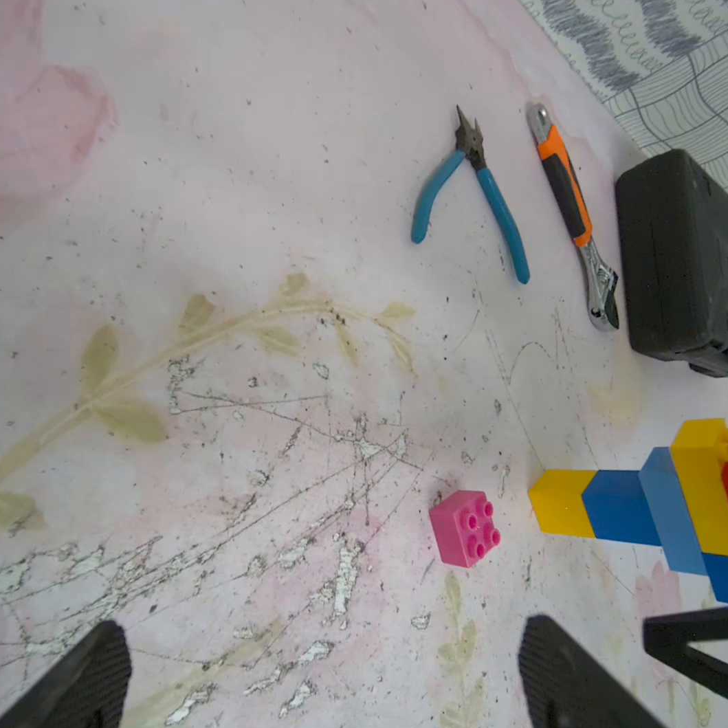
> Should the arm shift up or down, in the image from its camera, to be aimed at the wrench?
up
> Should the arm shift up or down, in the image from its camera, to be aimed at the pliers?
up
> how much distance between gripper fingers and the light blue block
266 mm
> In order to align with the pliers, should the arm translate left or right?
right
> how far till the fingertips are even with the pliers
309 mm
> The wrench: left or right of the hand?
right
